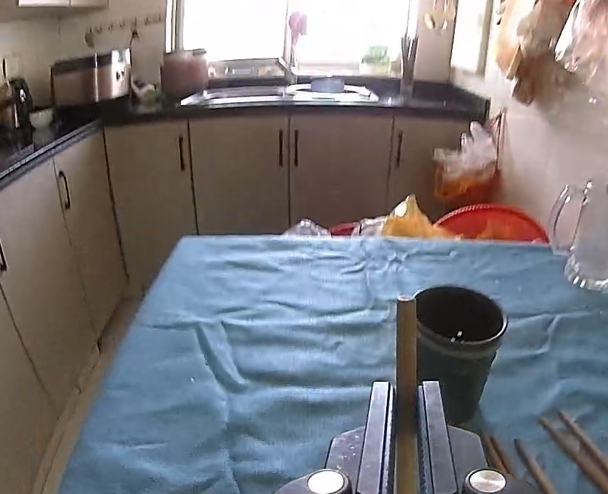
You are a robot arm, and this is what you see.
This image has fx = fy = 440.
Operator: Tell me the distance between the camera and the surface at (513, 48).
A: 1.00 metres
B: 4.21 metres
C: 1.61 metres
D: 2.61 metres
Robot: A
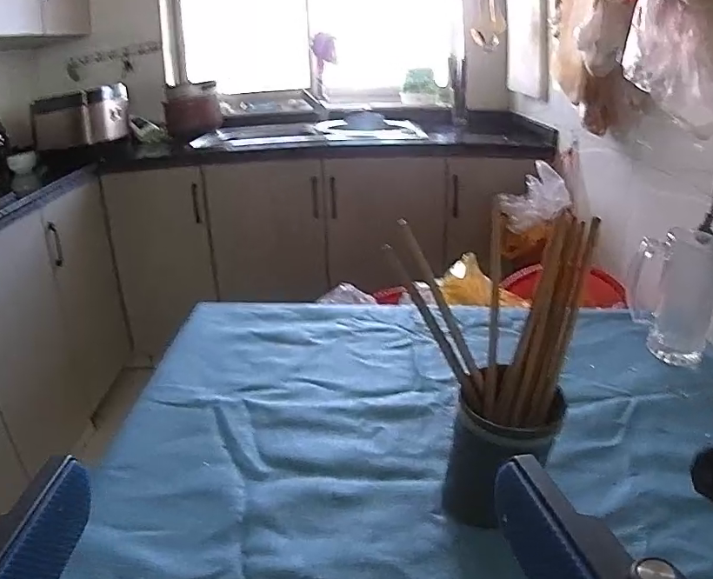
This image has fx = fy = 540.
Operator: Tell me the distance between the camera and the surface at (400, 214).
A: 0.95 metres
B: 1.61 metres
Robot: B
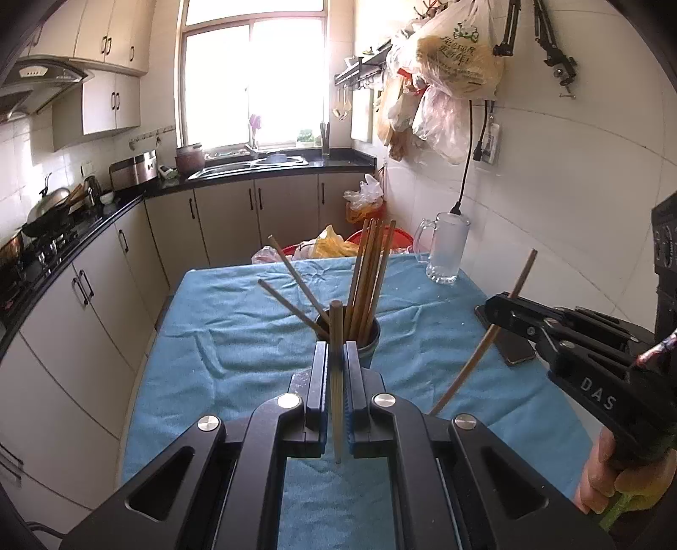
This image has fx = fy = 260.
Operator: Tell me the distance between the camera and the surface at (150, 174).
A: 2.60 metres
B: 1.20 metres
Robot: B
